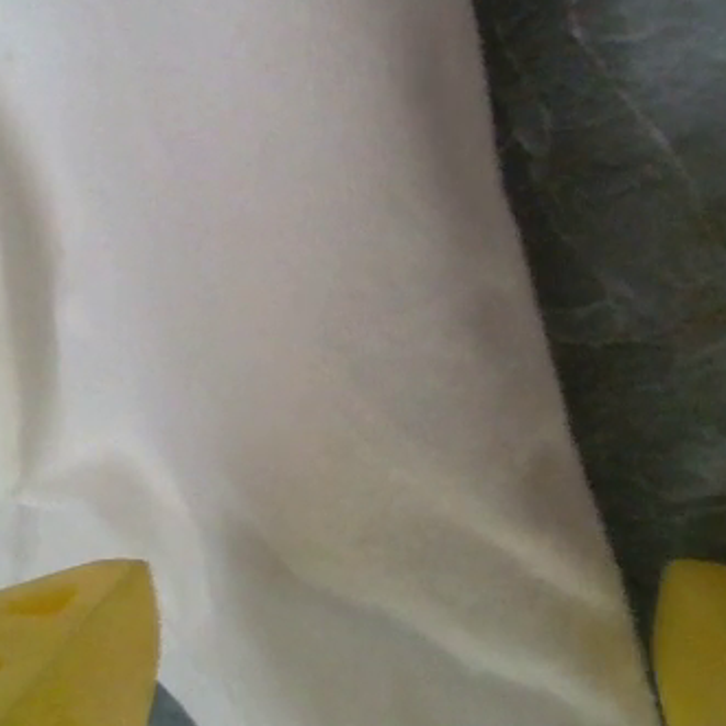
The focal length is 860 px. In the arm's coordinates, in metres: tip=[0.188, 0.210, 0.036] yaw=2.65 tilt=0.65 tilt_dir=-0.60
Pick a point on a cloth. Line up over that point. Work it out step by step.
Cloth: pixel (91, 97)
Where the gripper would land: (462, 548)
Gap right in the image: about -0.060 m
Gap up in the image: about 0.046 m
Image right, in the arm's axes = (cos(yaw), sin(yaw)) = (cos(2.65), sin(2.65)) = (-0.882, 0.472)
Image up, in the arm's axes = (-sin(yaw), cos(yaw)) = (-0.472, -0.882)
Move = gap right * image right + gap up * image up = -0.060 * (-0.882, 0.472) + 0.046 * (-0.472, -0.882) = (0.031, -0.069) m
Goal = tip + move = (0.188, 0.210) + (0.031, -0.069) = (0.219, 0.141) m
Length of the move = sqrt(0.031^2 + (-0.069)^2) = 0.076 m
Already lined up (within 0.02 m)? 0.076 >= 0.02, so no
